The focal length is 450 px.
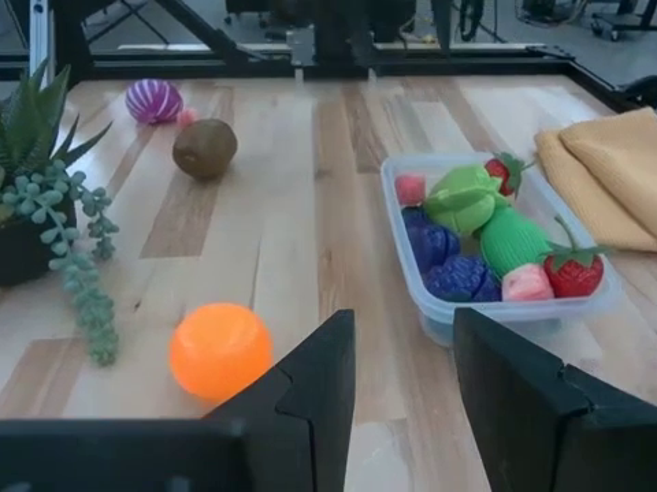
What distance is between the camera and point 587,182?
39.0 centimetres

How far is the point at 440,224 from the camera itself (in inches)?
12.60

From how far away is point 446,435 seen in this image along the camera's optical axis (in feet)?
0.740

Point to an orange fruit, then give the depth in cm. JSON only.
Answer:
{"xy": [221, 347], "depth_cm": 22.2}

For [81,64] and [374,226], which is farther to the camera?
[81,64]

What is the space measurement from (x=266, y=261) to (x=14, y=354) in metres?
0.161

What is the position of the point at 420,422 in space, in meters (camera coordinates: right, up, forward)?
(0.049, -0.094, 0.232)

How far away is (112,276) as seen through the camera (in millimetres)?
329

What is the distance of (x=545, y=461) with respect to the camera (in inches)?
2.36

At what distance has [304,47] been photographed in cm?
67.9

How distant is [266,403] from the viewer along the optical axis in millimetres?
62

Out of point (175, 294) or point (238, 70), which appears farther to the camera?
point (238, 70)

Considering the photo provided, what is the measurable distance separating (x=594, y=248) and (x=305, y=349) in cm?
22.2

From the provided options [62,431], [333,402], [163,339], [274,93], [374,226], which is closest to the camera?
[62,431]

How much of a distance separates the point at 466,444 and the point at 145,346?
0.194 meters

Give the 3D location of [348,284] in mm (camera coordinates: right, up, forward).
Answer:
(15, -28, 316)

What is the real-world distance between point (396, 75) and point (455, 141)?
0.741ft

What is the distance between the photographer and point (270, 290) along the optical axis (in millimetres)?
313
